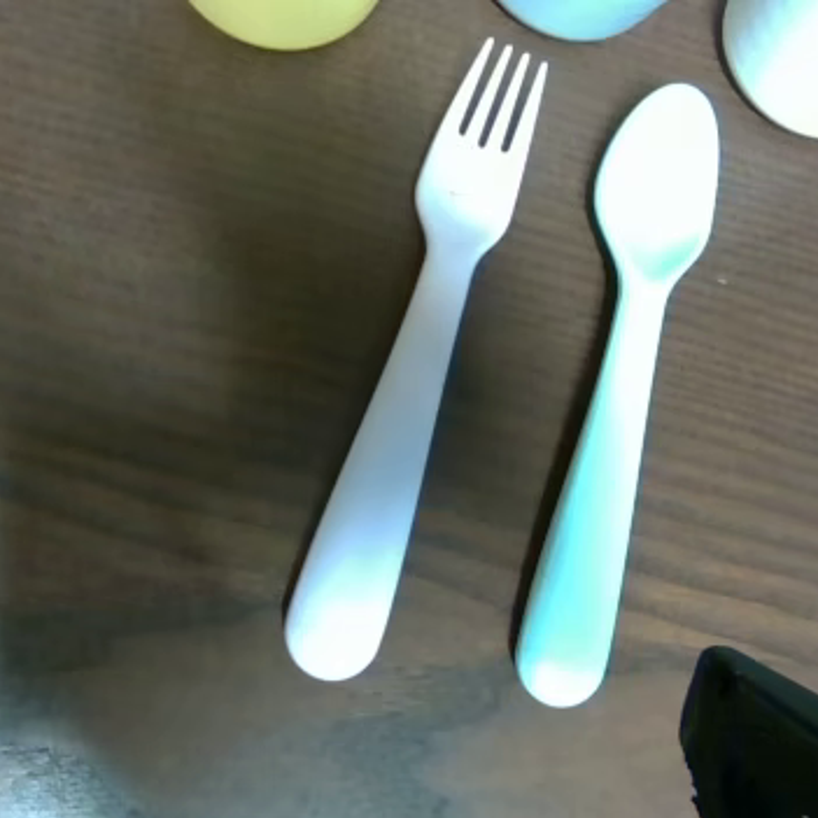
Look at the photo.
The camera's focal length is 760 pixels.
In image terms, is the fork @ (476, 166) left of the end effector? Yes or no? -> no
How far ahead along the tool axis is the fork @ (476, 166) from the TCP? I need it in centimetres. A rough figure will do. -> Close to 13 cm.
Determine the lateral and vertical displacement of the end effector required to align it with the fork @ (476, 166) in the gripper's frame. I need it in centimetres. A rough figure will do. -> The gripper should go 4 cm to the right and 5 cm up.
